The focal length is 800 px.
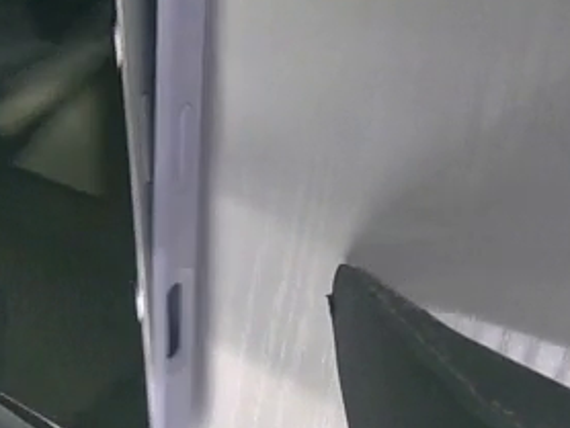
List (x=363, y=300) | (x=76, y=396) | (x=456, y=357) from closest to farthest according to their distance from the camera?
(x=456, y=357) < (x=363, y=300) < (x=76, y=396)

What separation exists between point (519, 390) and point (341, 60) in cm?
6.6

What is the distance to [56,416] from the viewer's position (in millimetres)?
203

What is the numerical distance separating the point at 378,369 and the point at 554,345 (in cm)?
3.7

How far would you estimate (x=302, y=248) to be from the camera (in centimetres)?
16.0

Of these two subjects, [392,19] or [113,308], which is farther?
[113,308]

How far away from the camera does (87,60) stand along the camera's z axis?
14.2cm

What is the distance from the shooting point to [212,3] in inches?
5.74

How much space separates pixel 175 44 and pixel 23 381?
107mm

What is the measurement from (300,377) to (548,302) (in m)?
0.058

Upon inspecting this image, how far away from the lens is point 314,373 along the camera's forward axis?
0.172 metres

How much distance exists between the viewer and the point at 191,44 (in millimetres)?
149

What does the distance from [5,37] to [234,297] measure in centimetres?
7.3

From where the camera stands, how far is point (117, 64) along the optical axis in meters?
0.138

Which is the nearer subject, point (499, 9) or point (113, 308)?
point (499, 9)

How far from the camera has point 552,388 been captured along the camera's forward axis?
0.096m

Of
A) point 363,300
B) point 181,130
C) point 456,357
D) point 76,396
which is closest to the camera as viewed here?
point 456,357

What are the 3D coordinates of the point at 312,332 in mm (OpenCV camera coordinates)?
(5, 24, 167)

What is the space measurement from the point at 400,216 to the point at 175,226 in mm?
46

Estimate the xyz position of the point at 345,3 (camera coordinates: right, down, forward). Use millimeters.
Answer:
(10, -35, 133)

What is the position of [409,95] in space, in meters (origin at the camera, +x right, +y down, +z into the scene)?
(0.020, -0.019, 0.134)

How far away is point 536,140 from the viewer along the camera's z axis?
12.7 centimetres

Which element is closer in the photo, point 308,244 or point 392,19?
point 392,19
